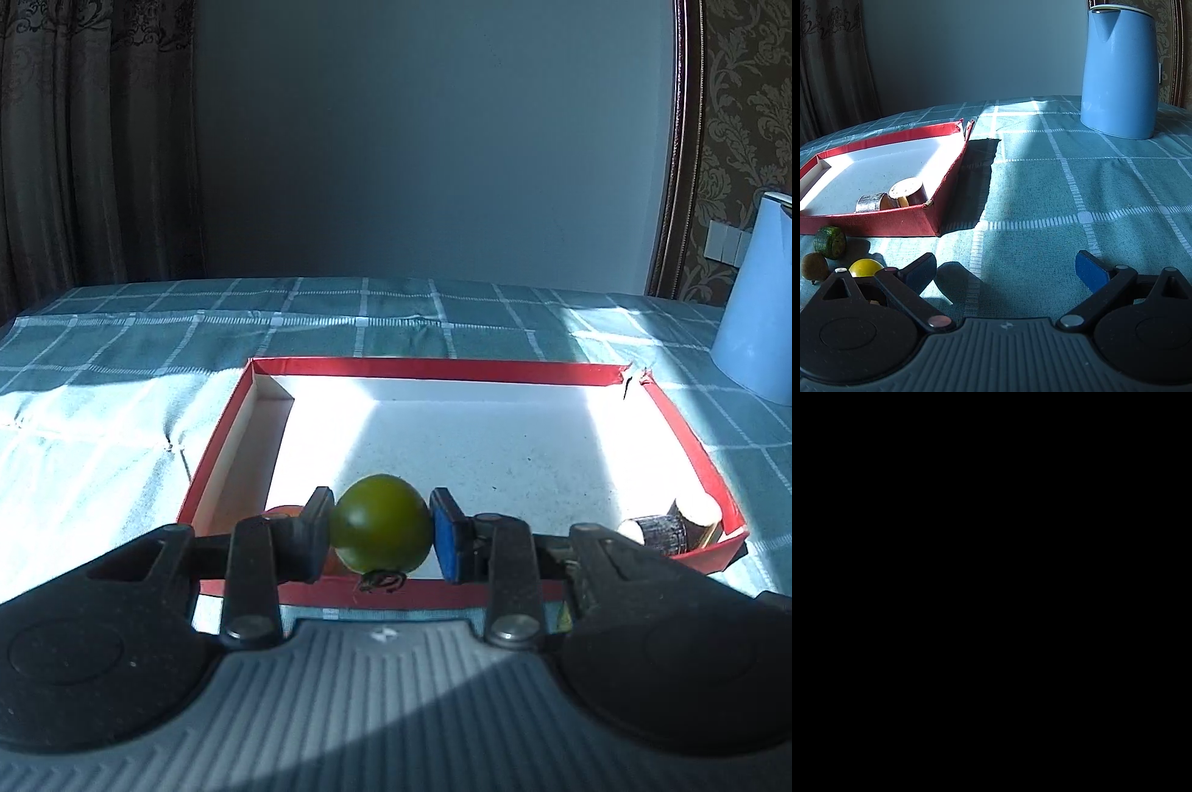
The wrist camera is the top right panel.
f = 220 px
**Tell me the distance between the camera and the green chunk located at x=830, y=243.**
approximately 0.160 m

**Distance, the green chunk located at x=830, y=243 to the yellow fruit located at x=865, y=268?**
approximately 0.073 m

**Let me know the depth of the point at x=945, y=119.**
approximately 0.450 m

